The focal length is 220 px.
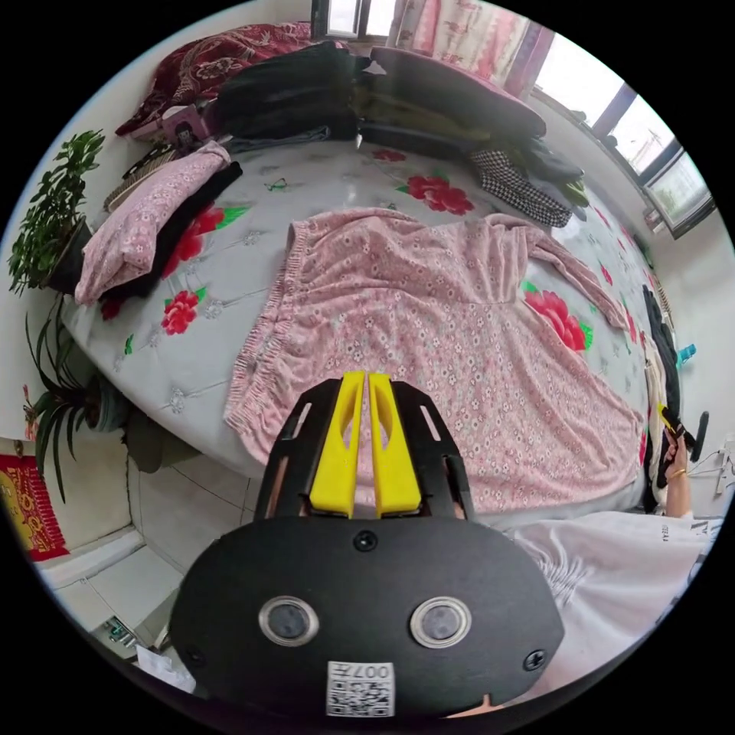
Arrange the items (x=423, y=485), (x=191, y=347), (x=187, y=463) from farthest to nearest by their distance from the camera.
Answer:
1. (x=187, y=463)
2. (x=191, y=347)
3. (x=423, y=485)

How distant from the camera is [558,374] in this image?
27.6 centimetres

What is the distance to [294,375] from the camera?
24.1 centimetres

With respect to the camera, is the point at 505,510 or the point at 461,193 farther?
the point at 461,193

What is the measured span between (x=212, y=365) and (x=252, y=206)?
291 mm

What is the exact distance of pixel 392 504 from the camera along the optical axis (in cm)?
6.1

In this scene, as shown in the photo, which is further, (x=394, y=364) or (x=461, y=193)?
(x=461, y=193)

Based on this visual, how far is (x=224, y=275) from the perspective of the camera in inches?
10.02

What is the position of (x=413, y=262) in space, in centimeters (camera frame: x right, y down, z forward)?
(5.6, -14.8, 26.2)

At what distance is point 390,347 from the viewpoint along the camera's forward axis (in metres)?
0.256

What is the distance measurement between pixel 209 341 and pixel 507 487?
1.493ft

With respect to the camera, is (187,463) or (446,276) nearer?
(446,276)

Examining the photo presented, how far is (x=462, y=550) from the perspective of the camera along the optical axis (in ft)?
0.138

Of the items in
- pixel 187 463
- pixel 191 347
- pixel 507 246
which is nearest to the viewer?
pixel 191 347

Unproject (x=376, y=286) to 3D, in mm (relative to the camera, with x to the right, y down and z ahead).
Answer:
(7, -112, 263)

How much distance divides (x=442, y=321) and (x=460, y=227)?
18.1 centimetres

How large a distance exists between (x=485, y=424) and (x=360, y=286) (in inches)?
9.36

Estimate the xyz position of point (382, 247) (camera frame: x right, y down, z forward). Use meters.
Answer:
(0.015, -0.165, 0.254)

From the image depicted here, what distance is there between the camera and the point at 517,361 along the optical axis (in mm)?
274

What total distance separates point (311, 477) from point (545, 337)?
1.255ft

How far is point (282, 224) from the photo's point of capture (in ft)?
0.909

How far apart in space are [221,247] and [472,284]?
39.8cm

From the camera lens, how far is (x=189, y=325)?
0.236m
